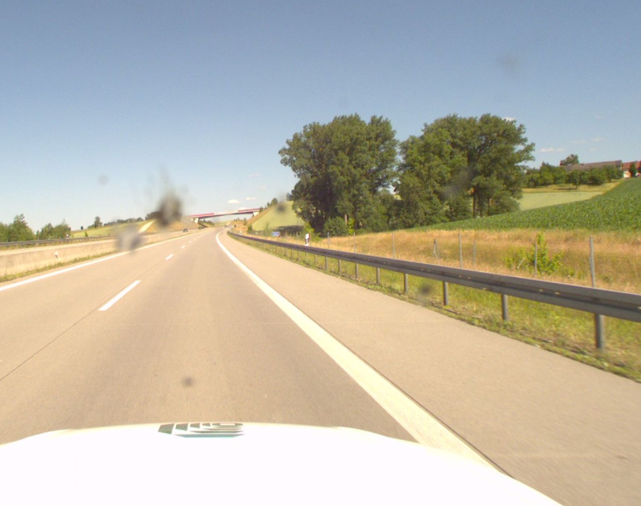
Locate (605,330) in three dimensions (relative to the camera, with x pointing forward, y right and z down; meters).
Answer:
(8.88, 3.93, 1.08)

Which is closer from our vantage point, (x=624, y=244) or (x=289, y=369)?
(x=289, y=369)

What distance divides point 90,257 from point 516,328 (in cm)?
2388

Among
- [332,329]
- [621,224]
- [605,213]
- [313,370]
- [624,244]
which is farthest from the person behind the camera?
[605,213]

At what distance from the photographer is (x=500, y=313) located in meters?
9.65

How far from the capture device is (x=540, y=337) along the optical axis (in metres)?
8.08

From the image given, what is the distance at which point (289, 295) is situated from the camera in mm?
12263

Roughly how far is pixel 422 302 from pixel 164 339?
5957 millimetres

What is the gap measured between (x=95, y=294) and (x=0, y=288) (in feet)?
11.0

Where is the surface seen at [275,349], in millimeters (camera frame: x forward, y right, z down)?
(6660, -644, 1198)

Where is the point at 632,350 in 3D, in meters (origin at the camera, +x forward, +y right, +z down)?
(7.67, 3.67, 1.17)

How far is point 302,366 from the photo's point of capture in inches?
237

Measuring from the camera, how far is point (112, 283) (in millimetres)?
14317

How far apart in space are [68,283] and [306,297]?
24.4 feet

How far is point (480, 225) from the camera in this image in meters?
66.3

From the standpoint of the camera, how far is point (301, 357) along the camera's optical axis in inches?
250

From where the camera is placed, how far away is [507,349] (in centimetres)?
721

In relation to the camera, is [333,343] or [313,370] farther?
[333,343]

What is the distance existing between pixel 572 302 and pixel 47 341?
6966 mm

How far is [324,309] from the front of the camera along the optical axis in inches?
404

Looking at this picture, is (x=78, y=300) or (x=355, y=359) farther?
(x=78, y=300)

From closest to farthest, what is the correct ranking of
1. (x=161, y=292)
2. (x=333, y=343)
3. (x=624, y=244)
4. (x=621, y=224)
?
(x=333, y=343), (x=161, y=292), (x=624, y=244), (x=621, y=224)

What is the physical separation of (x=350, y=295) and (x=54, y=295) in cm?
703
